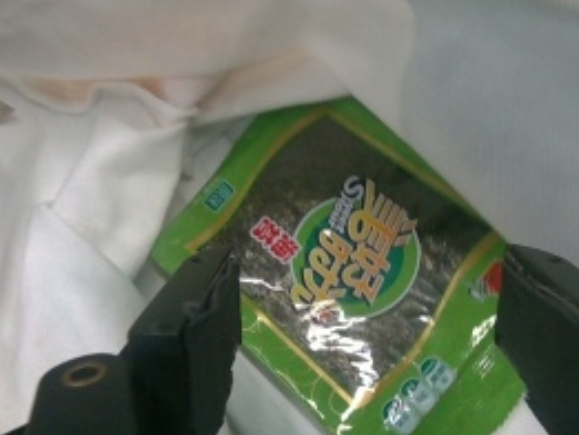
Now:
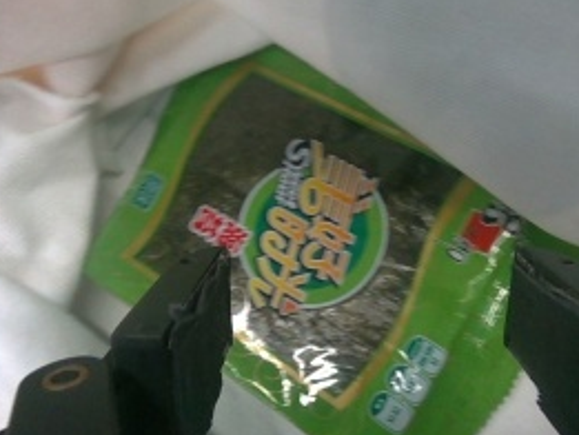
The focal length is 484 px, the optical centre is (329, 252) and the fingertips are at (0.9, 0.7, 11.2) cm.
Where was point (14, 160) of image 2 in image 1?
[122, 149]
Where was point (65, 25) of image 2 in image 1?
[190, 51]
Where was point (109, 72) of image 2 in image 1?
[209, 94]
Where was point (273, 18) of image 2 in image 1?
[356, 75]
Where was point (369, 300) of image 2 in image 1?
[395, 320]
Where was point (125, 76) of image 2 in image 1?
[220, 99]
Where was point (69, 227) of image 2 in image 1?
[147, 213]
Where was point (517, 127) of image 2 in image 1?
[543, 197]
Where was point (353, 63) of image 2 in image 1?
[417, 121]
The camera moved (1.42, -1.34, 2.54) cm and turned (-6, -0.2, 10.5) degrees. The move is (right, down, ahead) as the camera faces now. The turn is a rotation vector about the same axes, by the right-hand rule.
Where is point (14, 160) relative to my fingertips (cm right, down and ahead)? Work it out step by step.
Same point in image 1: (122, 149)
Lens distortion: small
Corrected for the turn = (122, 149) rotated by (6, 0.2, -10.5) degrees = (99, 136)
Shift in x = 99 - 14 = 85 px
Pixels from centre = 99 - 329 = -230 px
Depth = (focal length * move right - pixels from centre * move ahead) / shift = (484 * 1.42 - (-230) * 2.54) / 85 = (687.28 - (-584.2)) / 85 = 1271.48 / 85 = 15.0 cm
Right of the camera = (x - centre x) * depth / focal length = (14 - 329) * 15.0 / 484 = -9.8 cm
Down from the camera = (y - centre y) * depth / focal length = (160 - 252) * 15.0 / 484 = -2.9 cm
From the fingertips = (right, down, depth) - fingertips = (-9.8, -2.9, 15.0) - (0.9, 0.7, 11.2) = (-10.7, -3.6, 3.8) cm
Is that point where the fingertips would close? no
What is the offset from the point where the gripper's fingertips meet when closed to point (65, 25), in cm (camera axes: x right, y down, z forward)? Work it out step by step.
Same point in image 1: (190, 51)
Lens distortion: small
Corrected for the turn = (190, 51) rotated by (6, 0.2, -10.5) degrees = (145, 20)
Shift in x = 145 - 65 = 80 px
Pixels from centre = 145 - 329 = -184 px
Depth = (focal length * move right - pixels from centre * move ahead) / shift = (484 * 1.42 - (-184) * 2.54) / 80 = (687.28 - (-467.36)) / 80 = 1154.64 / 80 = 14.4 cm
Right of the camera ≈ -8.0 cm
Down from the camera ≈ -6.8 cm
From the fingertips = (right, down, depth) - fingertips = (-8.0, -6.8, 14.4) - (0.9, 0.7, 11.2) = (-8.9, -7.5, 3.2) cm
Is that point where the fingertips would close? no
